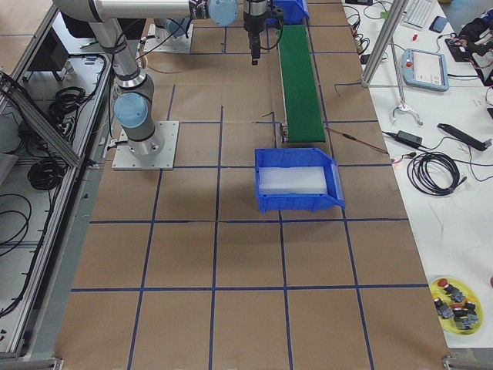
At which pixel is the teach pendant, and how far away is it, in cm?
(423, 68), 152.9 cm
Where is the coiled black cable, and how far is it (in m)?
(417, 169), 1.252 m
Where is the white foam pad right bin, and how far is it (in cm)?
(271, 179), 111.2 cm
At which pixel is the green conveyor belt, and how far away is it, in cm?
(303, 120), 121.3 cm
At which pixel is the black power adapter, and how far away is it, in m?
(404, 137), 1.324 m
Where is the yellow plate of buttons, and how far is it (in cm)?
(458, 307), 94.9 cm
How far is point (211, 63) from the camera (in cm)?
149.7
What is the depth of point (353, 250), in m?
1.002
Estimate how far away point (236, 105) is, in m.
1.346
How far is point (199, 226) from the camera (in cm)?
105.5
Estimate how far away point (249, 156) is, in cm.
120.0
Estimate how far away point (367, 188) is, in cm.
112.3
